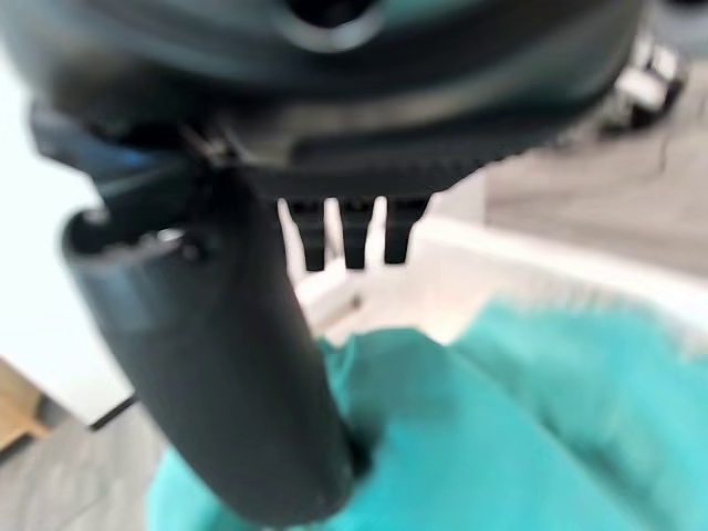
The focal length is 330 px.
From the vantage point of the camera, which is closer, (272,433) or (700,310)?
(272,433)

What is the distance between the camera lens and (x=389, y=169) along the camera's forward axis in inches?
2.66

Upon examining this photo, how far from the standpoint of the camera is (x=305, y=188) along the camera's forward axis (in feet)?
0.241

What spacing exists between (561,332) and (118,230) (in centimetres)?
17.4

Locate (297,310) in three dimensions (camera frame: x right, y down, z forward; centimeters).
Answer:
(-1.3, 0.8, 7.7)

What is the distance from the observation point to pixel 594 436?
0.127 metres

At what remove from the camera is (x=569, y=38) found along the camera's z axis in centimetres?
3.9

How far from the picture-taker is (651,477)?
11.7 centimetres

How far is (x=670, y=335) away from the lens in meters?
0.157

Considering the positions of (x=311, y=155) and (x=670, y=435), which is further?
(x=670, y=435)

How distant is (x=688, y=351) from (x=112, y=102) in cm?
23.6

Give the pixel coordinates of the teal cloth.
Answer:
[498,425]

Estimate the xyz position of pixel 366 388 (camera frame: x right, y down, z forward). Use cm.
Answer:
(0.6, 4.6, 13.8)

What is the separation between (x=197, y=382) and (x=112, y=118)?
0.046 metres

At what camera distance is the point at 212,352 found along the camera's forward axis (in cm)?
6.2

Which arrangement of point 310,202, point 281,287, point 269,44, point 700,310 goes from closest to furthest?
1. point 269,44
2. point 281,287
3. point 310,202
4. point 700,310

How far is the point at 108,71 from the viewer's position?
4.0 centimetres

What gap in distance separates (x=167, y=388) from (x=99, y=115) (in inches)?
1.86
